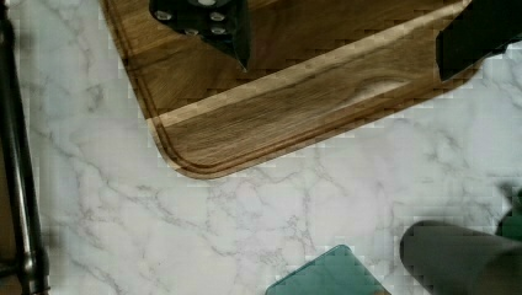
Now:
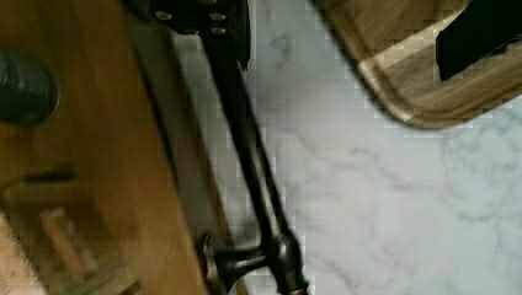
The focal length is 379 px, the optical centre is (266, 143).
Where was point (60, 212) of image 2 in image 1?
out of view
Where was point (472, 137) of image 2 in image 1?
[231, 188]
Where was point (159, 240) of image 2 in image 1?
out of view
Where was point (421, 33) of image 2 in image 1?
[198, 104]
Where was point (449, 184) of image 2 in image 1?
[209, 223]
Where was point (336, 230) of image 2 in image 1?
[116, 249]
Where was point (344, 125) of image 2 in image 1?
[134, 166]
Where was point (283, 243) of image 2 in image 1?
[31, 258]
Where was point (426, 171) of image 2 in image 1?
[193, 210]
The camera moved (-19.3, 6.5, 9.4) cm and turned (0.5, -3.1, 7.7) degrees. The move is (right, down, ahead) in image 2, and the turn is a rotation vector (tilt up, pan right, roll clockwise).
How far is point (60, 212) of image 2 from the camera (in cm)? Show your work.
Match in image 1: out of view, so can't triangulate
Depth ≈ 19.4 cm
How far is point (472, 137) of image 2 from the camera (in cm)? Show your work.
Match in image 1: (231, 188)
Lens distortion: small
Corrected for the turn = (231, 188) rotated by (-0.5, 3.1, -7.7) degrees = (258, 194)
Parallax in x = 258 − 472 = -214 px
Pixels from centre = 258 − 266 = -8 px
Depth = (focal length × move right − pixels from centre × move ahead) ÷ parallax = (379 × (-19.3) − (-8) × 9.4) ÷ (-214) = (-7314.7 − (-75.2)) ÷ (-214) = -7239.5 ÷ (-214) = 33.8 cm
